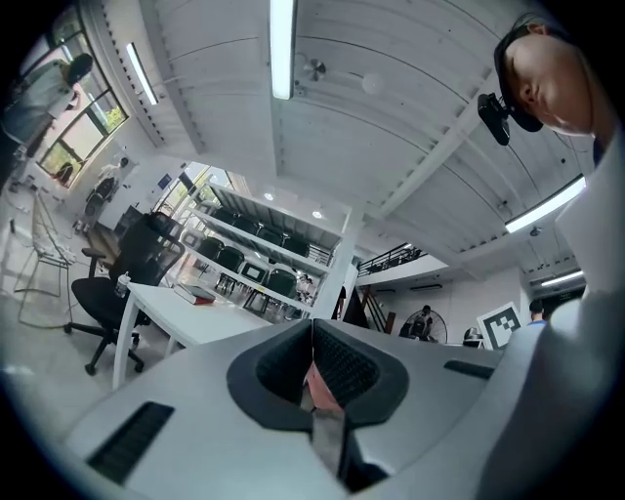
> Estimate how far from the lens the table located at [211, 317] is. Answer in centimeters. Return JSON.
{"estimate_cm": 72}
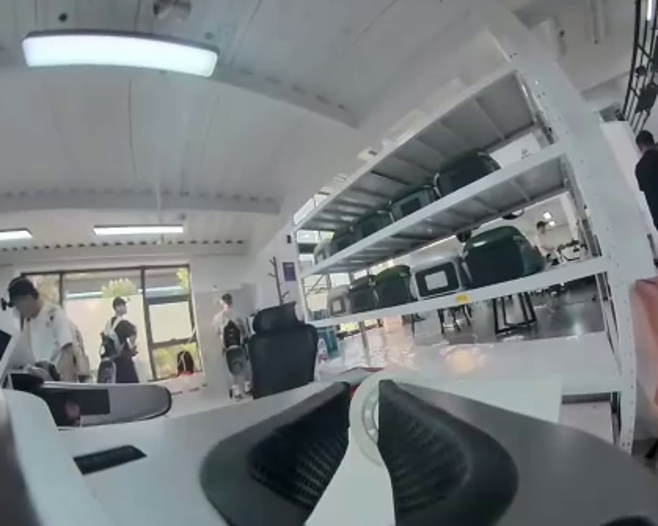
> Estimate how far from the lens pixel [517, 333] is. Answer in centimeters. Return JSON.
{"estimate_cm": 253}
